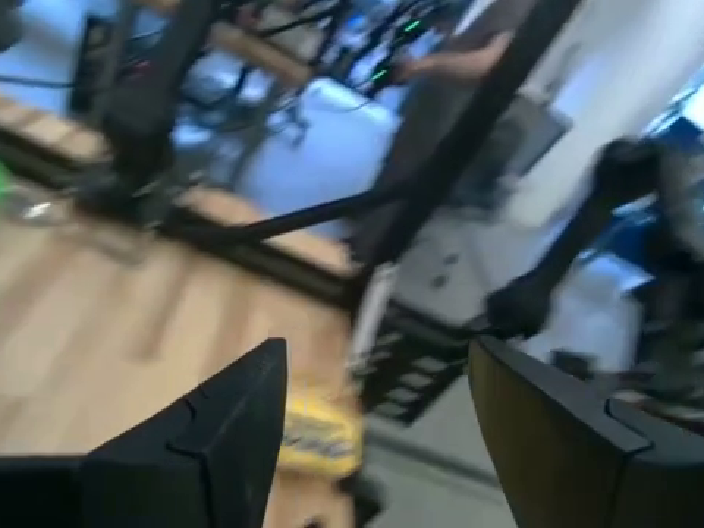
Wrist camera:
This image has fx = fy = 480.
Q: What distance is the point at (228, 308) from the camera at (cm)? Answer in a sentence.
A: The point at (228, 308) is at a depth of 61 cm.
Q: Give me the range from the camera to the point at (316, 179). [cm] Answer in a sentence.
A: The point at (316, 179) sits 311 cm from the camera.
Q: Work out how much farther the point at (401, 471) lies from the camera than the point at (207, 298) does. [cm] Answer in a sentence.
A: Along the optical axis, the point at (401, 471) lies beyond the point at (207, 298) by 105 cm.
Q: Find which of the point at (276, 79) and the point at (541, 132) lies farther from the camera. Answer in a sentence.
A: Out of the point at (276, 79) and the point at (541, 132), the one further from the camera is the point at (541, 132).
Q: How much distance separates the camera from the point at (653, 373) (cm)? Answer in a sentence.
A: The camera sees the point at (653, 373) at a depth of 42 cm.
